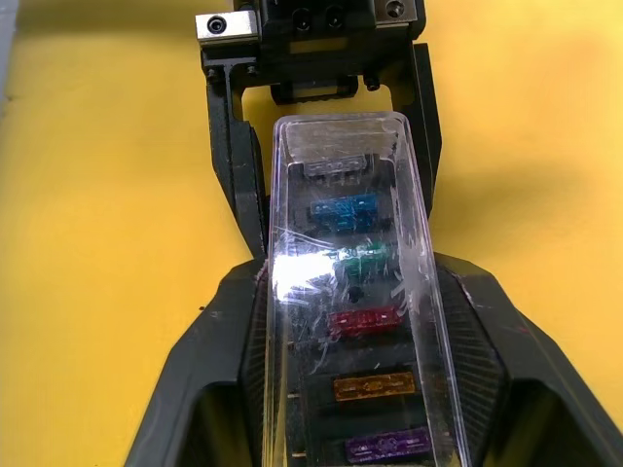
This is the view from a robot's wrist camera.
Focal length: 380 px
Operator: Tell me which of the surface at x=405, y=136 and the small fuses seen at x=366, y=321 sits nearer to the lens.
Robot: small fuses seen at x=366, y=321
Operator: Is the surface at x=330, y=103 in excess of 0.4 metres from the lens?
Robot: No
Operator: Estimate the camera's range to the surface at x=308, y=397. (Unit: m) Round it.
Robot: 0.08
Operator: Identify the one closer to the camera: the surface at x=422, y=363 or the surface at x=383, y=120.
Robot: surface at x=422, y=363
